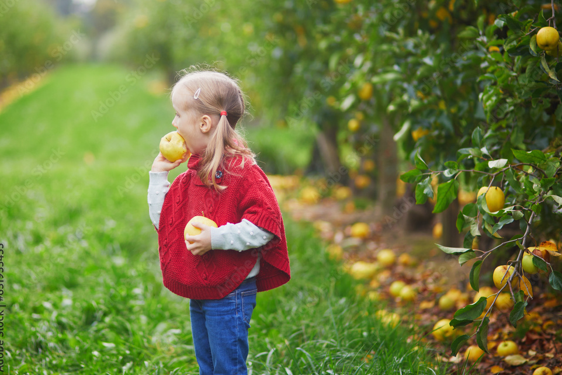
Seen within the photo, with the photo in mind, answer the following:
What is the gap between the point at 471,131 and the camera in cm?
220

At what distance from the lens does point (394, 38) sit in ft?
7.68

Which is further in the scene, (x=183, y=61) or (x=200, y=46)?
(x=183, y=61)

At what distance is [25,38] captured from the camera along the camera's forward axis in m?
17.6

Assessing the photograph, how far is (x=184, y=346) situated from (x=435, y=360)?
1.24 meters

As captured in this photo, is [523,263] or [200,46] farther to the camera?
[200,46]

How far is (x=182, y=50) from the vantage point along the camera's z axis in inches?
431

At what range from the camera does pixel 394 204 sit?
420 cm

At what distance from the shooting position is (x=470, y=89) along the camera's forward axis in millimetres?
2263

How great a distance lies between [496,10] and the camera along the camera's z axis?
89.0 inches

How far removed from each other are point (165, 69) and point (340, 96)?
1553 centimetres

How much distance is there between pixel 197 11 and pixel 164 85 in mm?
12269

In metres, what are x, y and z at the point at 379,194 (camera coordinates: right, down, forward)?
(1.00, 0.07, 4.40)

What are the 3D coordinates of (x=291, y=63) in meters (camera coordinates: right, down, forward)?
(0.11, -1.26, 4.38)

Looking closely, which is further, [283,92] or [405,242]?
[283,92]

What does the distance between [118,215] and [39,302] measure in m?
1.78

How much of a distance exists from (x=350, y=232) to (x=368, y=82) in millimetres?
1896

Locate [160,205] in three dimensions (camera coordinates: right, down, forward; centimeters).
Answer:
(-46, 7, 164)

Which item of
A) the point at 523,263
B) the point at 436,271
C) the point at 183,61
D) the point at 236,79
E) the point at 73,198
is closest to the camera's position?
the point at 523,263

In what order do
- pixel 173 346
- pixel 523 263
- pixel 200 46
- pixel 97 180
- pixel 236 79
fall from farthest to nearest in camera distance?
pixel 200 46
pixel 97 180
pixel 173 346
pixel 236 79
pixel 523 263

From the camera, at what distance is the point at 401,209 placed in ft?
13.3

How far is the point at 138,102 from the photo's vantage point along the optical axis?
14924 millimetres

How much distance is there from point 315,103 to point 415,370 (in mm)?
2808
